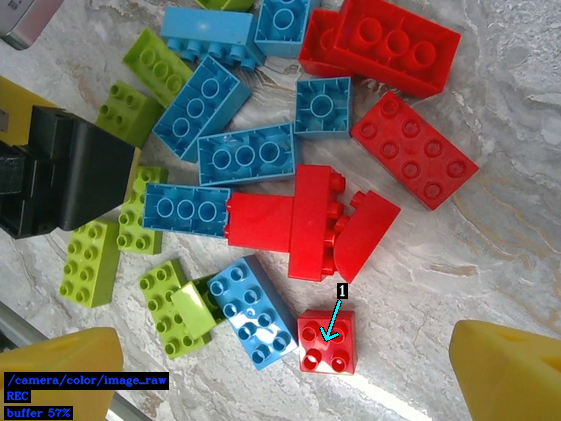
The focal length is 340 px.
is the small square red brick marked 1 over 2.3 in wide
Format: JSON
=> {"answer": false}
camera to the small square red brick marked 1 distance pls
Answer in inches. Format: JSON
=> {"answer_in": 7.7}
